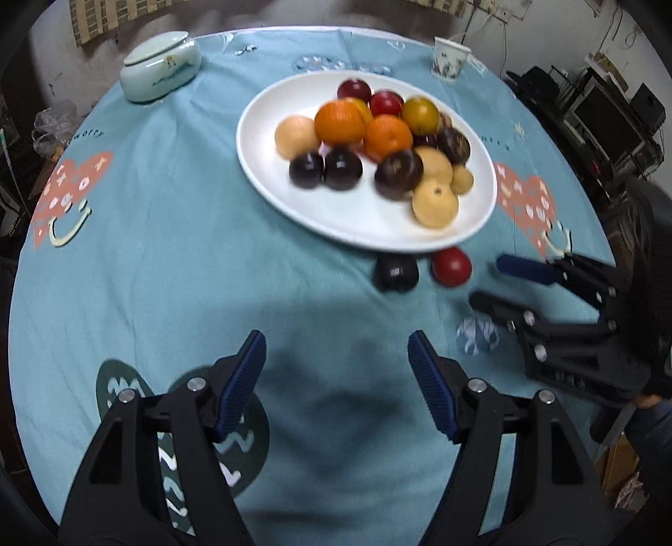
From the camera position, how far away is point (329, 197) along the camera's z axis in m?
0.203

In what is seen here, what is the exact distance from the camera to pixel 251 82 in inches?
10.68

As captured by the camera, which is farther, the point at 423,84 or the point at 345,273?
the point at 423,84

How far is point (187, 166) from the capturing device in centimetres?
20.2

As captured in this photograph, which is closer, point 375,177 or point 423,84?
point 375,177

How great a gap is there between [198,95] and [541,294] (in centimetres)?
47.5

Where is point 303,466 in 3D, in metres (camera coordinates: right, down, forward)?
(-0.021, 0.129, 0.128)

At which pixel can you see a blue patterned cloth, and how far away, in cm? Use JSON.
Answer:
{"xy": [168, 252], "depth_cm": 17.0}

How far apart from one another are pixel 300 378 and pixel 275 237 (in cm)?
10.2

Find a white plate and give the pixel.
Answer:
[269, 181]

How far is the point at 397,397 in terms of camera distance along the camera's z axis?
0.156m

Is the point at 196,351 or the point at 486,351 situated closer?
the point at 196,351

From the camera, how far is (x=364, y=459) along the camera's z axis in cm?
13.5

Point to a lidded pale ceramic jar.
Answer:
[160, 72]

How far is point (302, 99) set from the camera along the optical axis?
0.799 ft

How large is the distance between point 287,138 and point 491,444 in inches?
9.09

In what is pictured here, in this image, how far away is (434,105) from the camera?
195mm

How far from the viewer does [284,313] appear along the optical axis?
0.168 m

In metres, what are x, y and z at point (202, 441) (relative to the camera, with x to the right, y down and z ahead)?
(-0.035, 0.046, 0.049)

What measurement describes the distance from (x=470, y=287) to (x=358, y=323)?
0.103 m

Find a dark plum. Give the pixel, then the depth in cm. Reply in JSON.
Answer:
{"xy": [396, 273], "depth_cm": 17.2}

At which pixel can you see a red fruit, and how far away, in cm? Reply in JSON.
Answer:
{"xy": [452, 267], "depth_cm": 17.9}

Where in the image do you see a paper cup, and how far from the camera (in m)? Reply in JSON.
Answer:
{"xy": [450, 59], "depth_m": 0.314}
